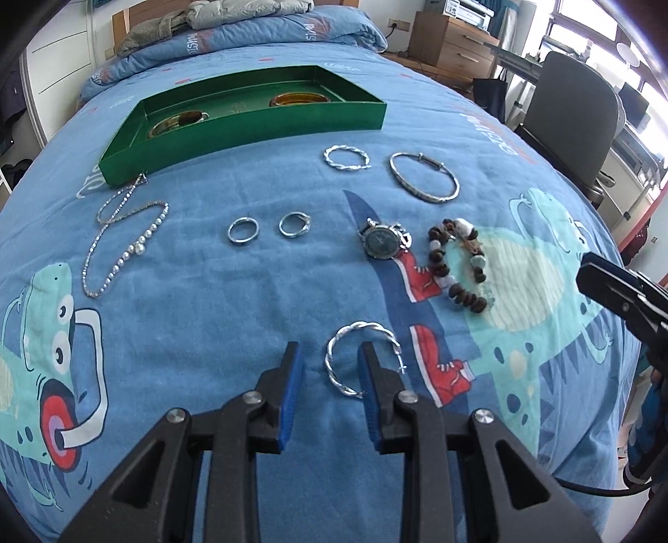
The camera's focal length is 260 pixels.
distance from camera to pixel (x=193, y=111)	22.9 centimeters
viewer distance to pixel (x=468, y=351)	13.4 centimeters
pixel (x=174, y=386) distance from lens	11.0 centimeters
